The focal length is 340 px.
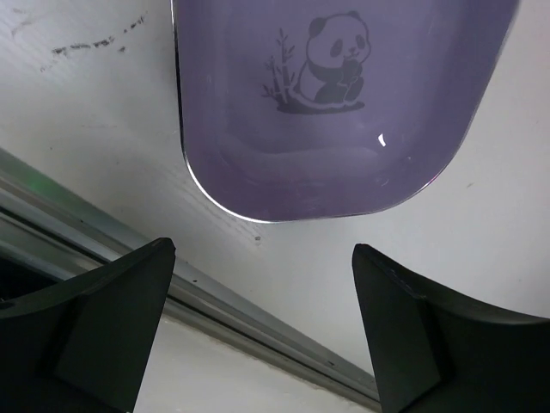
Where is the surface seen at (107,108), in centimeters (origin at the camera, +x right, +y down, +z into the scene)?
(-7.8, -4.7, 15.6)

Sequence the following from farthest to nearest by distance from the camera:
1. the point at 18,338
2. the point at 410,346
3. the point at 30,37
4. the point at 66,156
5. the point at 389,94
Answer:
the point at 389,94 > the point at 66,156 > the point at 30,37 > the point at 410,346 > the point at 18,338

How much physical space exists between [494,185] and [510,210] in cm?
4.2

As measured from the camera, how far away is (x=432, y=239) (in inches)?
10.92

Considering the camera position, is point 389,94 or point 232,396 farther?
point 232,396

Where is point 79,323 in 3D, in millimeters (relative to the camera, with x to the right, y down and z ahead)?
(-47, 27, 80)

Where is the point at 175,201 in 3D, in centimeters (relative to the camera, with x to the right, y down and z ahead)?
(-5.7, -0.5, 19.5)

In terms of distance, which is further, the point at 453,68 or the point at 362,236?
the point at 362,236

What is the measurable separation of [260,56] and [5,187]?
0.149m

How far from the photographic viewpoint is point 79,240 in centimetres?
20.7

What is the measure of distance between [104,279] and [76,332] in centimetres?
2.0

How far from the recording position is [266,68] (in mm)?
163

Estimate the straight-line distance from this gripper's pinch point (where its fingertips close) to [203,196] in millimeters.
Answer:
64

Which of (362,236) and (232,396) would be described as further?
(232,396)

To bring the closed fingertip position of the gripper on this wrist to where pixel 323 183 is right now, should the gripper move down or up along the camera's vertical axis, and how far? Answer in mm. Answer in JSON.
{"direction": "up", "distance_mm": 32}

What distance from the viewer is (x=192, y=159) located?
15.1cm

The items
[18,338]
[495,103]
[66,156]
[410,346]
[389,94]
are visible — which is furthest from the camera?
[495,103]

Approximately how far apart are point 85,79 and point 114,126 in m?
0.023

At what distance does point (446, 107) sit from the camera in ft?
0.583

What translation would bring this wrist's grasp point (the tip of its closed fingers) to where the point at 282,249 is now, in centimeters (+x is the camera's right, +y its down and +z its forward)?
(1.1, 1.2, 9.0)

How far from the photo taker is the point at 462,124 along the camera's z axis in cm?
17.4

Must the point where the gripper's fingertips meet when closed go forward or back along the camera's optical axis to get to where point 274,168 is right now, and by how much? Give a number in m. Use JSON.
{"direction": "forward", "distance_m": 0.044}

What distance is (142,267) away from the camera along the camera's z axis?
0.117 meters

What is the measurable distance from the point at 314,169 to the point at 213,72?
0.257 ft

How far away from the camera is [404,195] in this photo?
191 millimetres

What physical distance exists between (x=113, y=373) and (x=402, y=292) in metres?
0.085

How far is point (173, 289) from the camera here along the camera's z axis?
251 mm
